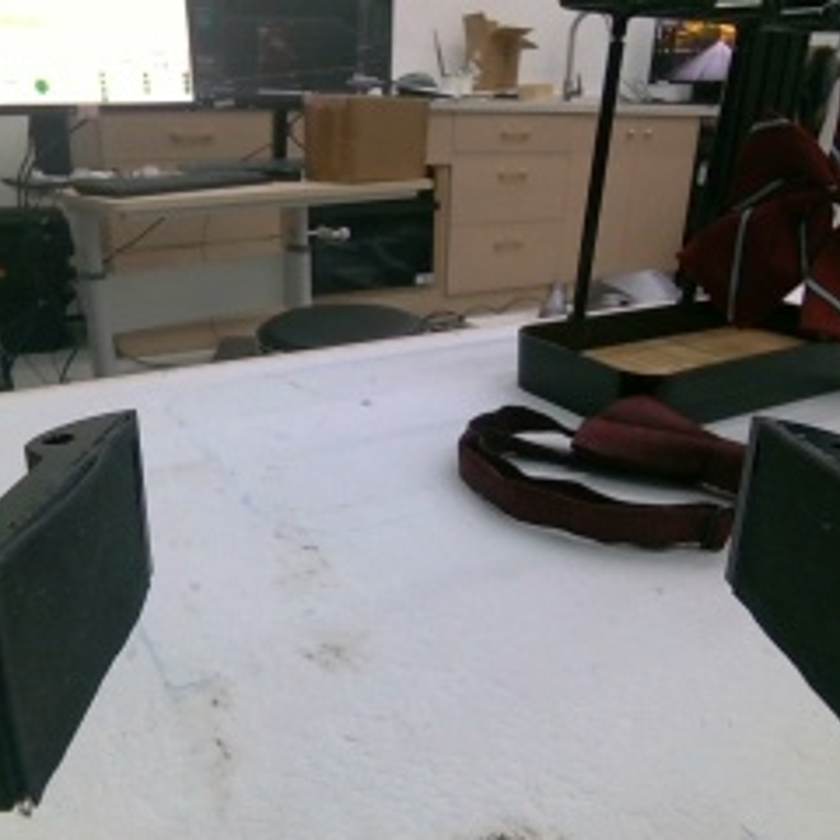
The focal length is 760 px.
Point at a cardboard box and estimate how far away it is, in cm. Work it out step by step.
Position in the image: (365, 131)
Edges: (306, 138), (425, 138)
Size in the image = 425 - 306 = 119 px
Real size: about 26.4 cm
Depth = focal length * real size / size in the image = 760 * 26.4 / 119 = 168.6 cm
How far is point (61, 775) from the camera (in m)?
0.168
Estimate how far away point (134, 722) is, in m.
0.183
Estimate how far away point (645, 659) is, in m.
0.205
